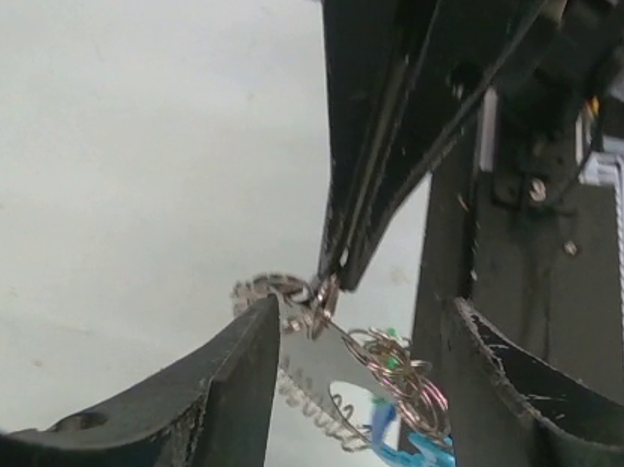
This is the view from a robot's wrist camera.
- viewer distance to the surface at column 344, row 103 (inches): 6
- range the surface at column 95, row 0 to the surface at column 564, row 207 (inches): 18
- distant one of the surface at column 116, row 195, the surface at column 484, row 389: surface at column 116, row 195
- estimated depth of the surface at column 410, row 226 (inches): 18
- est. distance the surface at column 214, row 323 to the surface at column 344, row 103 (inches): 12
- more remote of the surface at column 564, row 207 and the surface at column 95, row 0: surface at column 95, row 0
- the surface at column 214, row 323 depth value (inches): 17
